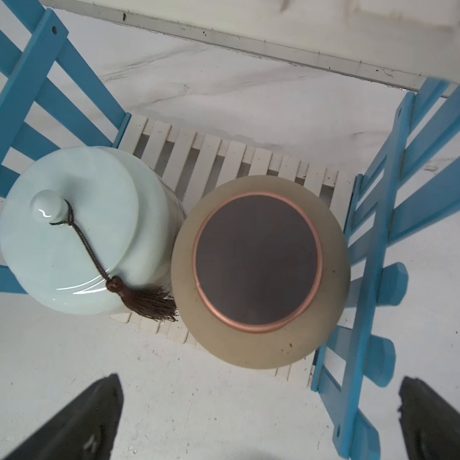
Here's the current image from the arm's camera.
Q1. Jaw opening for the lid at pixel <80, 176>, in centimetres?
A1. I'd put it at 9.4 centimetres.

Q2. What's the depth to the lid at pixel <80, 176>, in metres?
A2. Roughly 0.203 metres.

